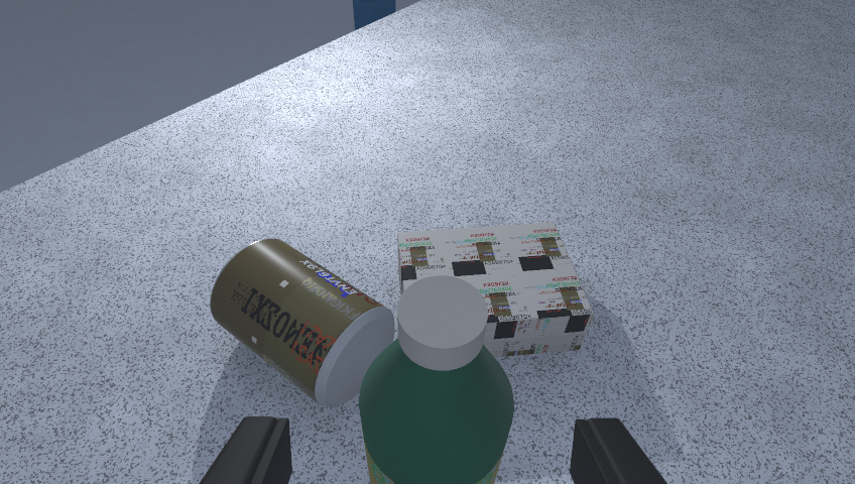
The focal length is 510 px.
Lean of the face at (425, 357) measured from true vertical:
0°
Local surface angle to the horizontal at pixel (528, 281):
0°
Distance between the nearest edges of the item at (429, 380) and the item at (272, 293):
0.049 meters
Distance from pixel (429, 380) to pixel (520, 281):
0.206 meters
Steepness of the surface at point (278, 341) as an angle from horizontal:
55°
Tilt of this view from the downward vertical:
45°
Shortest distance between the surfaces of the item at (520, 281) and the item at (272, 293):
0.008 meters
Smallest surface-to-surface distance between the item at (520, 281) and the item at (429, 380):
0.064 meters
